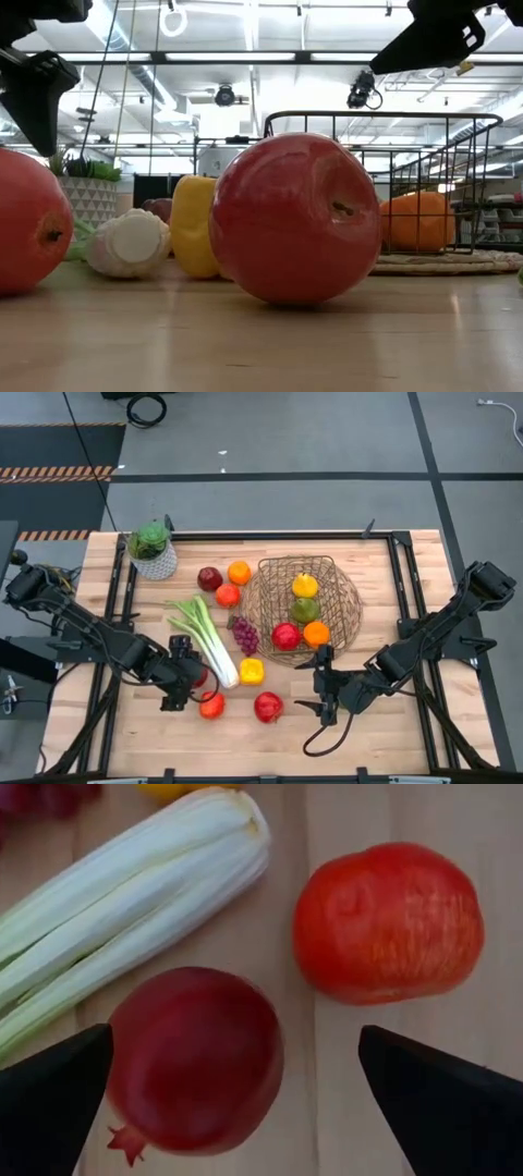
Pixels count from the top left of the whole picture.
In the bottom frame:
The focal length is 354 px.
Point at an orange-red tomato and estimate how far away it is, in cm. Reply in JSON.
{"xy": [389, 920], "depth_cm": 12.9}
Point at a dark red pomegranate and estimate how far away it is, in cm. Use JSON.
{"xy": [193, 1057], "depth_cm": 14.1}
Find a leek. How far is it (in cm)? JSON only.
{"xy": [67, 936], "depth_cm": 17.1}
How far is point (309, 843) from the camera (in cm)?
20.4
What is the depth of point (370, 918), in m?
0.132
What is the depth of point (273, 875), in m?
0.203
